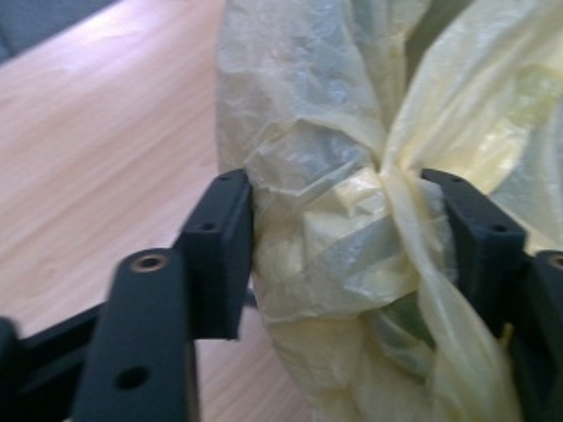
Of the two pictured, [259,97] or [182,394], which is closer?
[182,394]

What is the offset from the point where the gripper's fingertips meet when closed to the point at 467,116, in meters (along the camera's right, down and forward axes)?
(0.042, -0.024, 0.005)

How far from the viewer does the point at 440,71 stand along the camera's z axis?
11.1cm

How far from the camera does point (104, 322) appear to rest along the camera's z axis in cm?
6.1

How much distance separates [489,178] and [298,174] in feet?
0.192

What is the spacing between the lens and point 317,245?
3.35 inches

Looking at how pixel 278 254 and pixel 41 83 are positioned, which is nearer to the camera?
pixel 278 254

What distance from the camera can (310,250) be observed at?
0.087 metres

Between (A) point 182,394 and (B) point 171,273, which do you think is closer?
(A) point 182,394

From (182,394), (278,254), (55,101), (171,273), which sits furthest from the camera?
(55,101)

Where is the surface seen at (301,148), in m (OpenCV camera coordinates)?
(0.005, -0.015, 0.092)

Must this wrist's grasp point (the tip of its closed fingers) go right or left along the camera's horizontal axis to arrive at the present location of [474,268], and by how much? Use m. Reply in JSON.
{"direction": "right", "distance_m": 0.025}

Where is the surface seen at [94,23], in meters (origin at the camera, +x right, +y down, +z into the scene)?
(-0.198, -0.199, 0.421)

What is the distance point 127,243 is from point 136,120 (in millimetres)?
124

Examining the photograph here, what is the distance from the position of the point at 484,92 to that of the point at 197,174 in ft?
0.963

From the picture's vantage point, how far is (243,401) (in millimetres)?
310

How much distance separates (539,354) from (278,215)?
6.1 centimetres

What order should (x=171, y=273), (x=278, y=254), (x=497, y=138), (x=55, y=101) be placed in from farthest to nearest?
(x=55, y=101) → (x=497, y=138) → (x=278, y=254) → (x=171, y=273)

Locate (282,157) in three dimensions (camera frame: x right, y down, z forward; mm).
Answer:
(0, -13, 94)

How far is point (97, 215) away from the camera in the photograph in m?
0.355

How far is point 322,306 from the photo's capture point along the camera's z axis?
87 mm

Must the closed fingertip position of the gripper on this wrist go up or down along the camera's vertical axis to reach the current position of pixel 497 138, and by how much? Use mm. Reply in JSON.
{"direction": "up", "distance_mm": 19}

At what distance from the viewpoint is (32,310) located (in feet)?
1.071

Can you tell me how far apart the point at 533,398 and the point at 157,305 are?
0.216ft

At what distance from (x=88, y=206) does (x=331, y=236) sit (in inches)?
12.94

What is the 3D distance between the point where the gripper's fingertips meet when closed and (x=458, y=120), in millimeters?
44

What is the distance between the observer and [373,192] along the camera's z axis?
0.285ft
